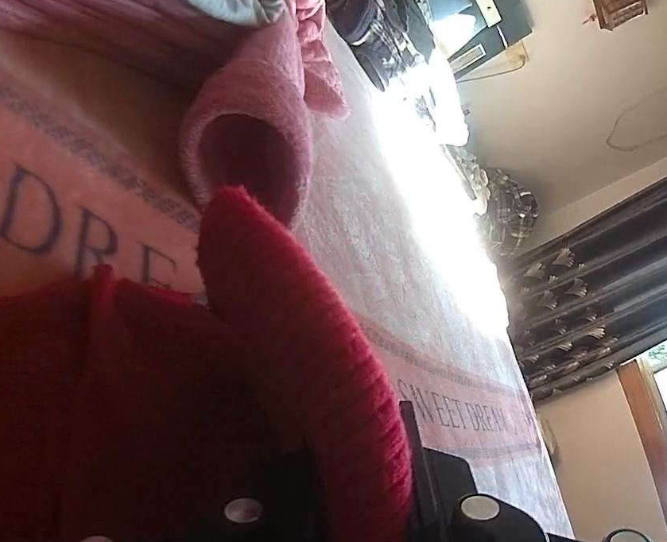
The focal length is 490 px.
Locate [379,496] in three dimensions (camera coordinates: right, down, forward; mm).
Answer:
(8, 39, 77)

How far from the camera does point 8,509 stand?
120 mm

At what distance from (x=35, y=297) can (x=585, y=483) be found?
112.04 inches

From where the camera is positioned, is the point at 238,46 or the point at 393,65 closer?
the point at 238,46

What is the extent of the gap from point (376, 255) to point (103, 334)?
423mm

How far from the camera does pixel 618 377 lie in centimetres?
239.2

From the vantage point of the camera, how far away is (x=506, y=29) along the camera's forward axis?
1.716 meters

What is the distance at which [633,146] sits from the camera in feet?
8.176

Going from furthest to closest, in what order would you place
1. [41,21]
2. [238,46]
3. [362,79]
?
[362,79], [238,46], [41,21]

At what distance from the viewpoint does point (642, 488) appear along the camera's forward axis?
2076 mm

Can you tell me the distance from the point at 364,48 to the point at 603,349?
85.71 inches

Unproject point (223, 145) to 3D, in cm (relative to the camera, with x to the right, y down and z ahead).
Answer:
(-6.6, -7.5, 28.1)

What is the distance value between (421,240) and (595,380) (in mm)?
2248

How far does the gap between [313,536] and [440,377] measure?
1.761 ft

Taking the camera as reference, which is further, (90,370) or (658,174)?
(658,174)

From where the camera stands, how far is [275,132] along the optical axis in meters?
0.269

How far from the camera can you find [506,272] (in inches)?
115.94

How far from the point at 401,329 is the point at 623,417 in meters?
2.447

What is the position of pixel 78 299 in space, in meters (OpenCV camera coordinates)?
(-0.106, 0.011, 0.182)

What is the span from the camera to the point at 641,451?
7.087 feet

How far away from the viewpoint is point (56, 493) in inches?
5.37

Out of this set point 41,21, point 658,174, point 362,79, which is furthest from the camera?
point 658,174

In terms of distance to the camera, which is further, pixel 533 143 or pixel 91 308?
pixel 533 143
